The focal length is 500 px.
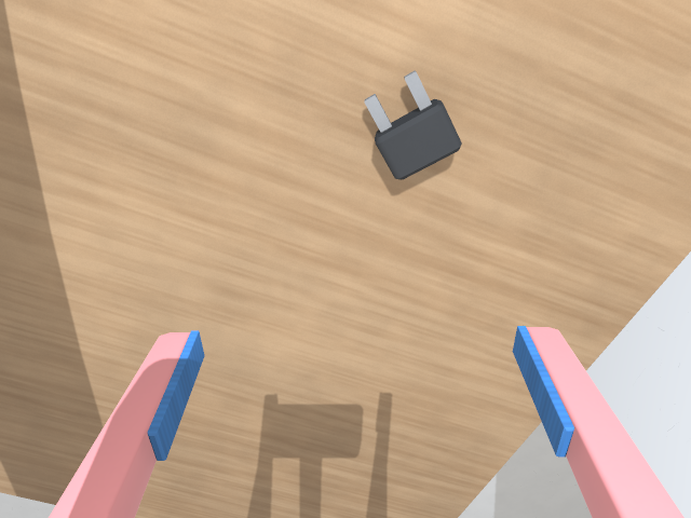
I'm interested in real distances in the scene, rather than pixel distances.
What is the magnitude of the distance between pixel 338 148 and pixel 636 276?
0.653 ft

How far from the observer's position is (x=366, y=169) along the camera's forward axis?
27.2 cm

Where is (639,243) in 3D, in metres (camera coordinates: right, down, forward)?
(0.173, -0.009, 0.292)

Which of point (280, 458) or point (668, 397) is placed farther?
point (668, 397)

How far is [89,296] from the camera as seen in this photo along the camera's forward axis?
320 millimetres

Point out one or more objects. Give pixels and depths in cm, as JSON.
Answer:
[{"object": "charger", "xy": [414, 133], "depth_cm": 24.4}]

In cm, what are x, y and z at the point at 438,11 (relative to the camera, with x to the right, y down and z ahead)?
(4.4, -11.6, 23.1)

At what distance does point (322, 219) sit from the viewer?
0.946ft

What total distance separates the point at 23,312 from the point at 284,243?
0.608 ft

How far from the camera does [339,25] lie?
23.5 cm

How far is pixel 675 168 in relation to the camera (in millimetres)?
268

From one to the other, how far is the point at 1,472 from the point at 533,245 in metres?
0.46

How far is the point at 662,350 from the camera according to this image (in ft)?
2.23

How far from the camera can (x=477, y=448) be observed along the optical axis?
0.39m

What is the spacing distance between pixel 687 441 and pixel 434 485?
0.39 meters

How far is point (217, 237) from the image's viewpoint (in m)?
0.30

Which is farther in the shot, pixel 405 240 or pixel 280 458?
pixel 280 458

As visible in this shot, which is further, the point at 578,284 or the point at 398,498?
the point at 398,498
